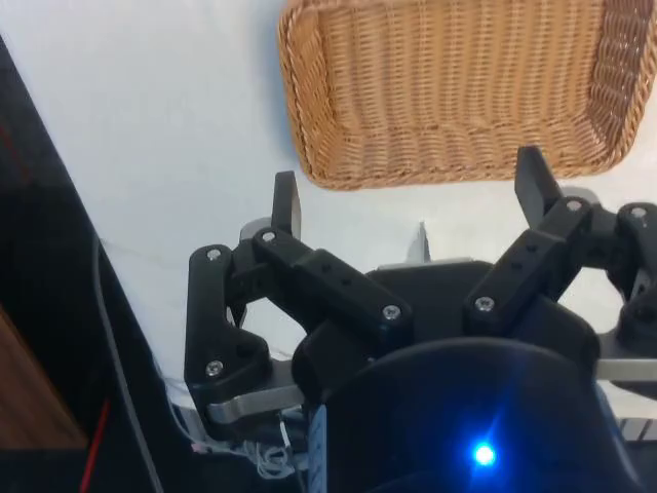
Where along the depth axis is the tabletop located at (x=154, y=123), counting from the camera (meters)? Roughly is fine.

0.62 meters or so.

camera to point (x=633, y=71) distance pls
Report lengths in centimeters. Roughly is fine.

About 51 centimeters from the camera.

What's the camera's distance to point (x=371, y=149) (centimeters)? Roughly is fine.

Around 60 centimeters.

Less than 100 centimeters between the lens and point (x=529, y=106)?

Yes

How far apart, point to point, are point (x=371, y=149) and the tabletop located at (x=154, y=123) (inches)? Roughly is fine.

Approximately 8 inches.

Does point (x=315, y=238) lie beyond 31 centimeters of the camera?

Yes

